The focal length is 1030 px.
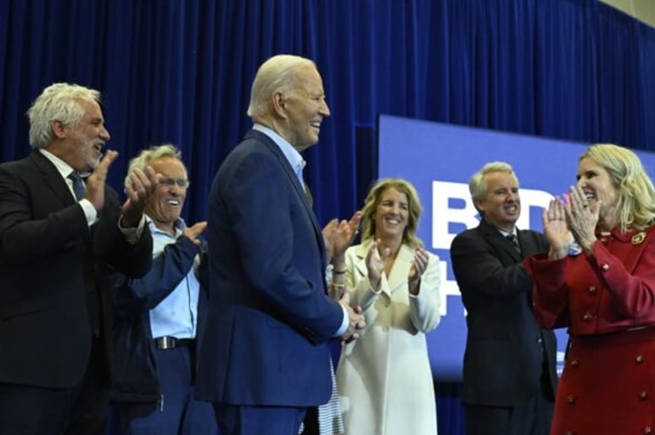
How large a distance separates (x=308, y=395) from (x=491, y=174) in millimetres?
1981

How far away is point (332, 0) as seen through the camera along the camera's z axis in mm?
5987

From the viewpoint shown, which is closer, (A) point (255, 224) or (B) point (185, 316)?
(A) point (255, 224)

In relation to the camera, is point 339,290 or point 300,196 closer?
point 300,196

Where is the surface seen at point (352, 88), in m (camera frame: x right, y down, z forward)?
(0.14, -0.74, 5.94)

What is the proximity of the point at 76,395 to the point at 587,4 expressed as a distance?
5688 mm

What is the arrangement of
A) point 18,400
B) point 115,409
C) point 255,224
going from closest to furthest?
point 255,224
point 18,400
point 115,409

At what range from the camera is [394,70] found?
6319mm

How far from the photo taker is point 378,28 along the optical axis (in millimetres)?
6225

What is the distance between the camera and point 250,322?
2.47 metres

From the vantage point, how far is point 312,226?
2.59 metres

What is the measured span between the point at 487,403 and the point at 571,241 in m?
1.12

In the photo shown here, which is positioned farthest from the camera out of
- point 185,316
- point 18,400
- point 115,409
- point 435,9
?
point 435,9

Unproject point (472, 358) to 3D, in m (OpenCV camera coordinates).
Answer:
(0.56, 0.54, 3.97)

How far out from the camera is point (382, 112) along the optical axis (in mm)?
6188

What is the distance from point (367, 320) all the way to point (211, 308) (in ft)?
5.18

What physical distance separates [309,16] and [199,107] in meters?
0.93

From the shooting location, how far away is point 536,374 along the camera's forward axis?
12.8ft

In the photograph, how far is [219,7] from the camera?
5.40 meters

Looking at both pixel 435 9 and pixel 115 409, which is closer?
pixel 115 409

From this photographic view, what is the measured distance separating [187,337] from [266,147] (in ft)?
4.39

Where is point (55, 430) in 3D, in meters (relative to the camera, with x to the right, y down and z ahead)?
(-0.77, 0.61, 2.94)

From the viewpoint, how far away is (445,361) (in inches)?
222
